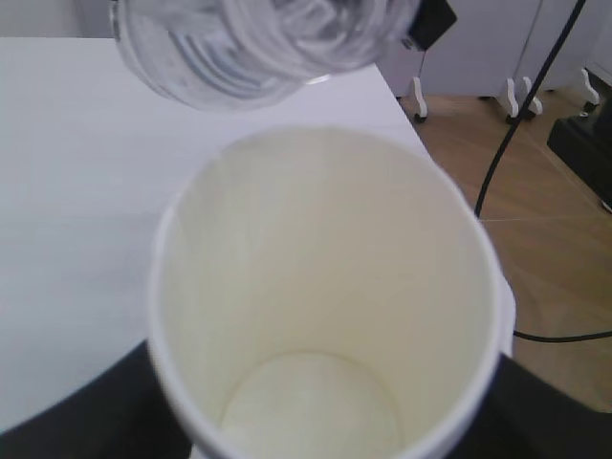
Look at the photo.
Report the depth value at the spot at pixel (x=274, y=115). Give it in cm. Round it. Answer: About 40 centimetres
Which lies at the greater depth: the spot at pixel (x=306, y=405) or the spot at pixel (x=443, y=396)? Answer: The spot at pixel (x=306, y=405)
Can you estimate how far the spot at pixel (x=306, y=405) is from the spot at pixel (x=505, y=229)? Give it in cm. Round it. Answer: About 131 centimetres
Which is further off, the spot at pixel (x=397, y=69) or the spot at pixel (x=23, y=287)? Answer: The spot at pixel (x=397, y=69)
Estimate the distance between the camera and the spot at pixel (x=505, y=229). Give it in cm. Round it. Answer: About 133 centimetres
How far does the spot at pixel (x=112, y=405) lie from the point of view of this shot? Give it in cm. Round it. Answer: About 7 centimetres
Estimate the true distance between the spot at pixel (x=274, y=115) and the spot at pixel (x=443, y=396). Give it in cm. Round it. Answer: About 33 centimetres
